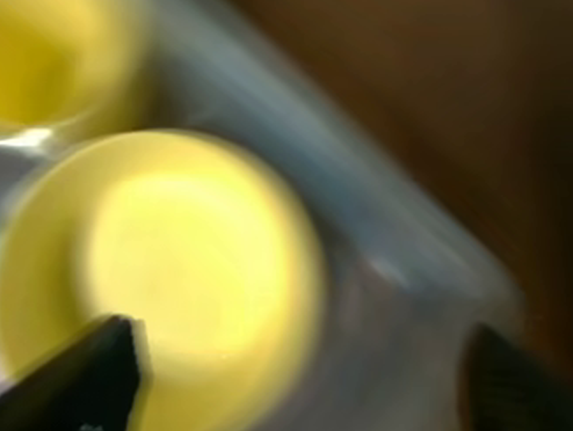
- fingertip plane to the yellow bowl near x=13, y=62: 14.8 cm.
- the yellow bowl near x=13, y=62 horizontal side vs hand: Left.
